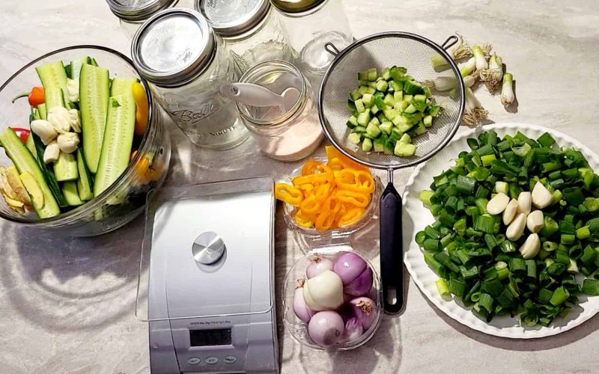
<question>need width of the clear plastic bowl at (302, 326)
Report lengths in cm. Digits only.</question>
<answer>11.4</answer>
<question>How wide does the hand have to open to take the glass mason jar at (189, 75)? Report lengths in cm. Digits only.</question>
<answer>9.2</answer>
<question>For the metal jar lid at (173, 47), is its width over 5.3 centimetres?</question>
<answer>yep</answer>
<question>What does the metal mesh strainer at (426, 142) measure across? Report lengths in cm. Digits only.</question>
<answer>15.7</answer>
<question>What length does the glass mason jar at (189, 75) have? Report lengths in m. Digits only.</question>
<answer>0.165</answer>
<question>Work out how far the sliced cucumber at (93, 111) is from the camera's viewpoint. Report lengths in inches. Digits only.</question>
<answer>37.7</answer>
